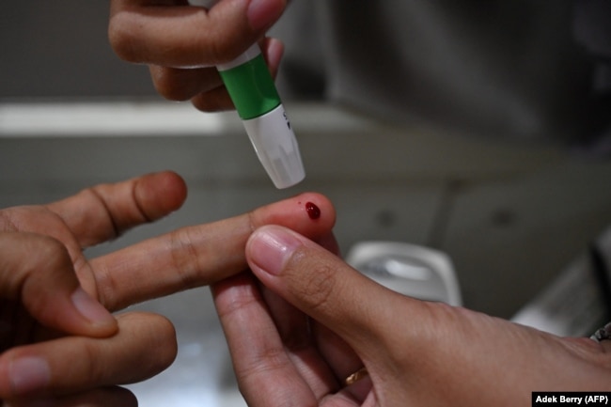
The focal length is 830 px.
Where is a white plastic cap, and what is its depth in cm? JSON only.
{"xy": [276, 148], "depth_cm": 25.9}
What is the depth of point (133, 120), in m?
0.362
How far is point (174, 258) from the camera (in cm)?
28.5
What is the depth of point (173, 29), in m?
0.237
